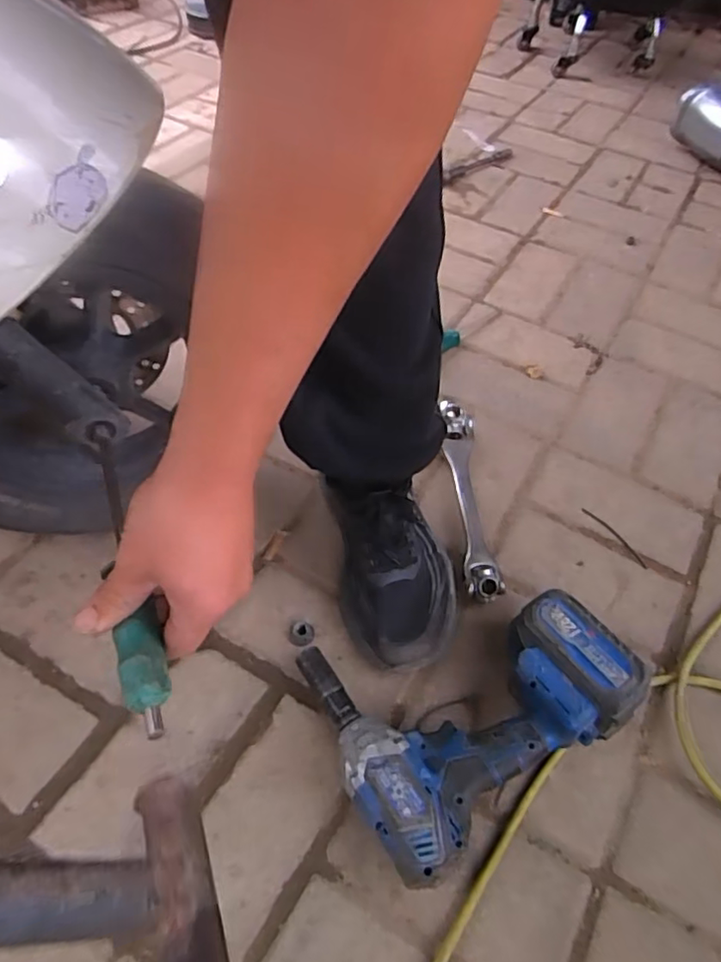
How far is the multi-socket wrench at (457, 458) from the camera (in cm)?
65.3
